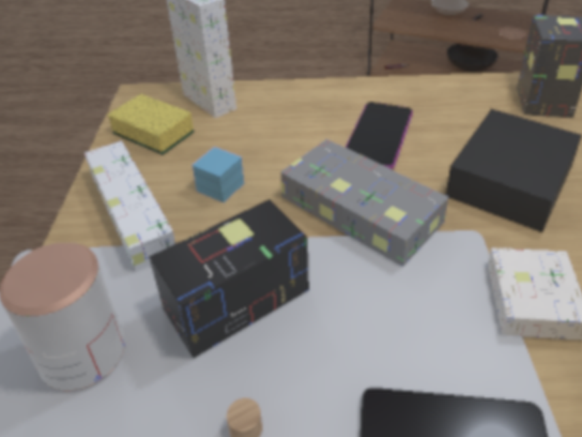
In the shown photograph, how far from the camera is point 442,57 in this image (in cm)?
215.0

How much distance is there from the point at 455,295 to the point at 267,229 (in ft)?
0.652

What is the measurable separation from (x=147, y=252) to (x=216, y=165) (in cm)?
13.3

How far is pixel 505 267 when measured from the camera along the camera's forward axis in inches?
21.89

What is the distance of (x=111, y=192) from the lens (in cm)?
64.9

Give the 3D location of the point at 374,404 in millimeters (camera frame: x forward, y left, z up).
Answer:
(485, -69, -149)

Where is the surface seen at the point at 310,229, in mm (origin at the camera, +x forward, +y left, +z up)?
(647, -22, -11)

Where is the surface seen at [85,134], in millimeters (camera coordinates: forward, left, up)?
(1876, 680, 284)

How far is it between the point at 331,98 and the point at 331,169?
23.0 cm

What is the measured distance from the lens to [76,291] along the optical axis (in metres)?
0.453

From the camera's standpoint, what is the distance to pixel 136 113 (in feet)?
2.534

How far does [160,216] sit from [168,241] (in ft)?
0.098

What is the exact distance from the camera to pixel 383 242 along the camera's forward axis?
1.955 feet

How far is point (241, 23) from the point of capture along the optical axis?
97.14 inches

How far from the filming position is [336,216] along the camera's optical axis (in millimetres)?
628

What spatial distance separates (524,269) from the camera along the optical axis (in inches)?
21.78
